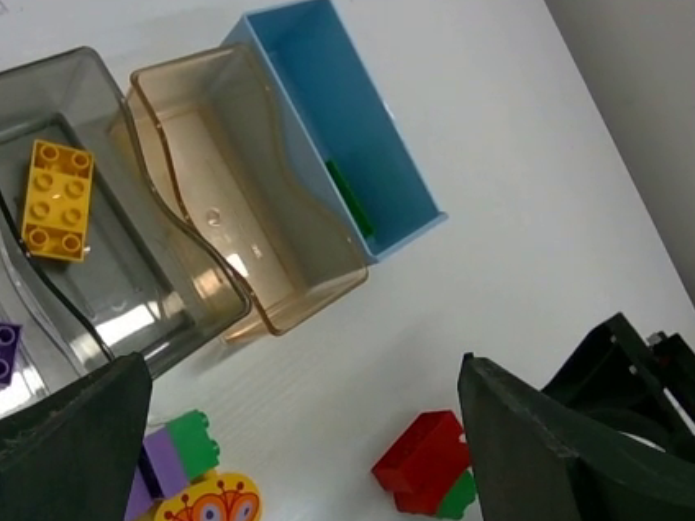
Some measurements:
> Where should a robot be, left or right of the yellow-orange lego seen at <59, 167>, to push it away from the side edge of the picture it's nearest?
left
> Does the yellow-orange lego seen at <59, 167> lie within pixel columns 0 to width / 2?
yes
